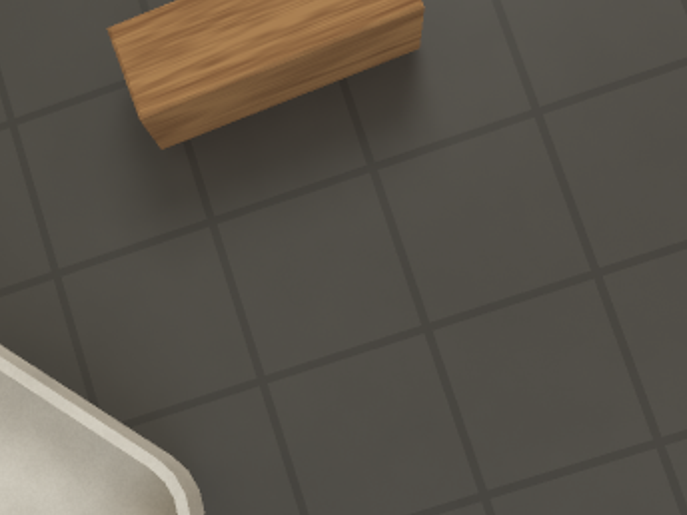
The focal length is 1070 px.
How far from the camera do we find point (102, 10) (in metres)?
0.32

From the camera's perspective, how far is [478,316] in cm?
30.2

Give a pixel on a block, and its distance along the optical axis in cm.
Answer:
(270, 34), 28.4 cm

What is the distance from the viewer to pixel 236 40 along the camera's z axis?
284 mm

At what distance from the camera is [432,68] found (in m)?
0.31

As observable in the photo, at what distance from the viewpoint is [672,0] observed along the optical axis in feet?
1.03

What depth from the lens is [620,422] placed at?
0.971ft
